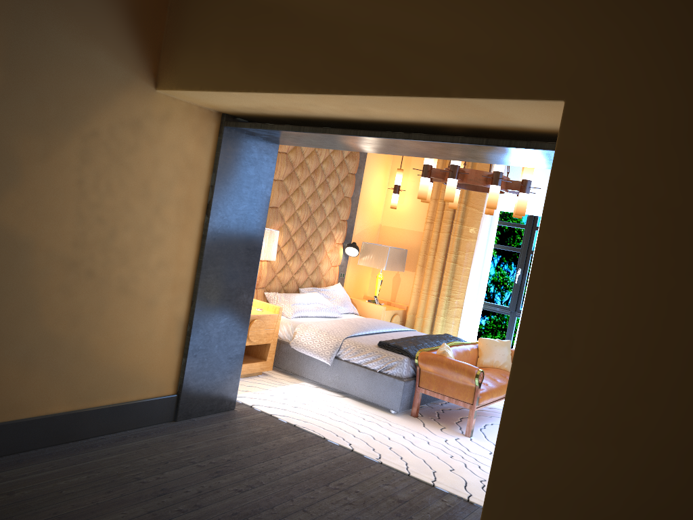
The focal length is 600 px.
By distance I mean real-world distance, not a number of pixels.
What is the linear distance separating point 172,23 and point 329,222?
386cm

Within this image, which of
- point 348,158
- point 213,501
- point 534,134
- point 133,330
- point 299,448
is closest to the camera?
point 534,134

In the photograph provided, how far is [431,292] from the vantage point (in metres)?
7.63

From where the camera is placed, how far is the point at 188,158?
3.98 metres

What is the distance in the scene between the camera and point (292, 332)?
6.02 m

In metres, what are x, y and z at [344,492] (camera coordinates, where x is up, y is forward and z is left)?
(-1.33, 3.63, 0.01)

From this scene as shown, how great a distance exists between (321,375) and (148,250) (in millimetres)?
2456

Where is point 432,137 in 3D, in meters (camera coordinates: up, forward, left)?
(0.73, 3.22, -0.46)

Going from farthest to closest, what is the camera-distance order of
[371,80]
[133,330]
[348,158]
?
[348,158], [133,330], [371,80]

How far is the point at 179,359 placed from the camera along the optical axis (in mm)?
4248

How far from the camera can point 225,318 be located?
449 cm

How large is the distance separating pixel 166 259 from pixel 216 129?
95cm

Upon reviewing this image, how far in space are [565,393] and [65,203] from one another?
2764 millimetres

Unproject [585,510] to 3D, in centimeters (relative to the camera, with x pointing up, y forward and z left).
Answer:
(-87, 220, -88)

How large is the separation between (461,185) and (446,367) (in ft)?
5.98

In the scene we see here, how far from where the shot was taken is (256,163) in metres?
4.44

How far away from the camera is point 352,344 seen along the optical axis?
5648mm

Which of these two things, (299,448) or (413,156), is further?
(299,448)

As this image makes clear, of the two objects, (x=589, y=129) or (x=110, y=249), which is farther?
(x=110, y=249)

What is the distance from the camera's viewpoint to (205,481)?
346 cm

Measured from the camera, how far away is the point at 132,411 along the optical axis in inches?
157

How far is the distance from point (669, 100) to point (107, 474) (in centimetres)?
324

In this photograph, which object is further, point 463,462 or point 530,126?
point 463,462
